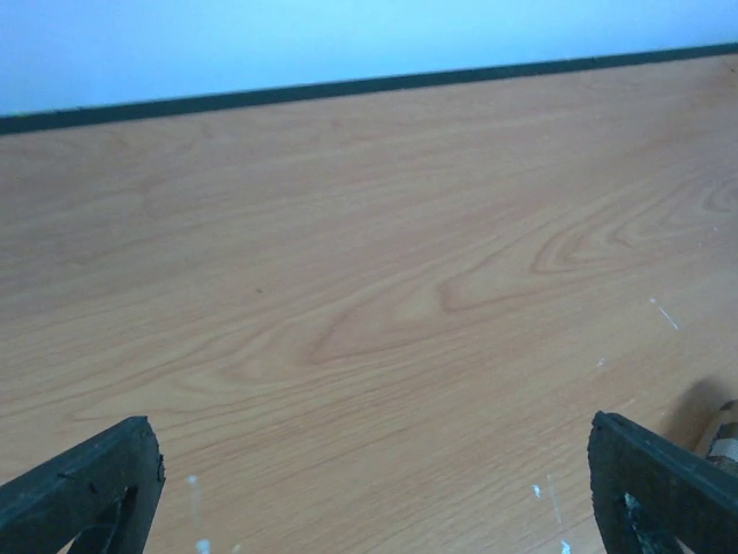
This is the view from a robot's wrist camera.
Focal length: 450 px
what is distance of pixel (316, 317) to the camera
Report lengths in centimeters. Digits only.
30.5
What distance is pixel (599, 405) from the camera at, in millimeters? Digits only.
333
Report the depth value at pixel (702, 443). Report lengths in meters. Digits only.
0.337
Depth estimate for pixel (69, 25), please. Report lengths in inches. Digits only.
11.0
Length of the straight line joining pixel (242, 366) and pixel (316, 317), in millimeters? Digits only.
57
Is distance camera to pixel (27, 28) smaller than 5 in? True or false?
False.
